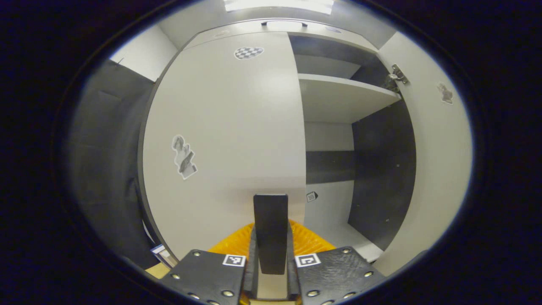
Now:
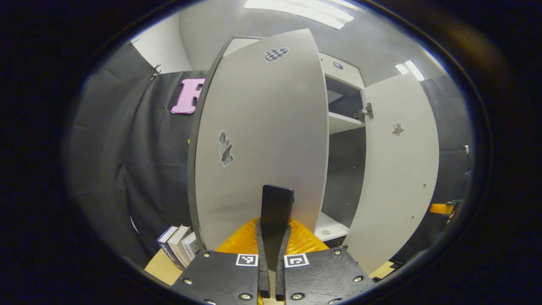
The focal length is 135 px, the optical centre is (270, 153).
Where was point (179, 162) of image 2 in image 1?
hidden
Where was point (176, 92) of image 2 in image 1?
hidden
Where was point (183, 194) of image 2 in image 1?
hidden
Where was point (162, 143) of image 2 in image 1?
hidden
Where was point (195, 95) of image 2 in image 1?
hidden
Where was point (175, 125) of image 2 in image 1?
hidden
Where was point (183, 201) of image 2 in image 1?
hidden
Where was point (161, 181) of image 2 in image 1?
hidden
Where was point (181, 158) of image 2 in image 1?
hidden
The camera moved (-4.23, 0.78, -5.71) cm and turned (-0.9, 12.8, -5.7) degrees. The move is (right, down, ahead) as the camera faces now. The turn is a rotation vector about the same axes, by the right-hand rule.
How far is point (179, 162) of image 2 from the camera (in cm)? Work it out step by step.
In image 1: hidden, so can't triangulate
Depth by eye ≈ 65.1 cm
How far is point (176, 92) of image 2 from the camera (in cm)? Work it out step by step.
In image 1: hidden, so can't triangulate
Depth by eye ≈ 67.8 cm
